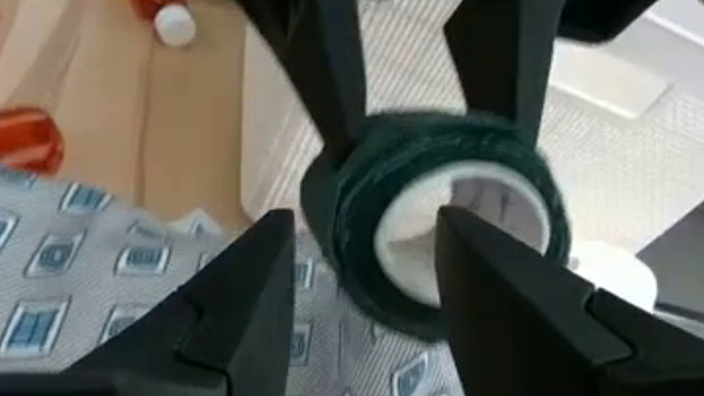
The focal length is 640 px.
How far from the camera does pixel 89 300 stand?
22.1 cm

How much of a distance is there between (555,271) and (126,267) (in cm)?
18.3

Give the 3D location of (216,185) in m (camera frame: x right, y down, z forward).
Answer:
(-0.088, -0.009, 0.411)

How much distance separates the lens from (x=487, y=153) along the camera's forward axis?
12.9 centimetres

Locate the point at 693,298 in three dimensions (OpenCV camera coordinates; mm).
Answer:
(1324, 386, 2592)

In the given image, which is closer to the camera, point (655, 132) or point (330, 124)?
point (330, 124)

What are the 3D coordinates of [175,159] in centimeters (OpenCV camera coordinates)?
(-11.5, -2.5, 41.0)

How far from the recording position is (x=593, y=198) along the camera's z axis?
400 millimetres

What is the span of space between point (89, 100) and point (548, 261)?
0.389 metres

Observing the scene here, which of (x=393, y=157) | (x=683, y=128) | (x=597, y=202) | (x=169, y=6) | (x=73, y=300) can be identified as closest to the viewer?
(x=393, y=157)

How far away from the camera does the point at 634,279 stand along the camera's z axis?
0.426 metres

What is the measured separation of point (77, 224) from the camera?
0.779 ft

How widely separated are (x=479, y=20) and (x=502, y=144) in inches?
2.74

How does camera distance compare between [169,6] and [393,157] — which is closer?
[393,157]

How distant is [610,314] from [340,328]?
18.8 cm

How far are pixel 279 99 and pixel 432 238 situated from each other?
25.5 centimetres

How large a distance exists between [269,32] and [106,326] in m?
0.119

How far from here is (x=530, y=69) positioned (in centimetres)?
16.2

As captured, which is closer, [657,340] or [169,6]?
[657,340]

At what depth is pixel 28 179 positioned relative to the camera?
9.34 inches

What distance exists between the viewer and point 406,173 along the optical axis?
126 millimetres

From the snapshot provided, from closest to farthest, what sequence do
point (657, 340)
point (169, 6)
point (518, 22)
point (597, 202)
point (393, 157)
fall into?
point (657, 340), point (393, 157), point (518, 22), point (597, 202), point (169, 6)

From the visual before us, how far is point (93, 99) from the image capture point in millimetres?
415
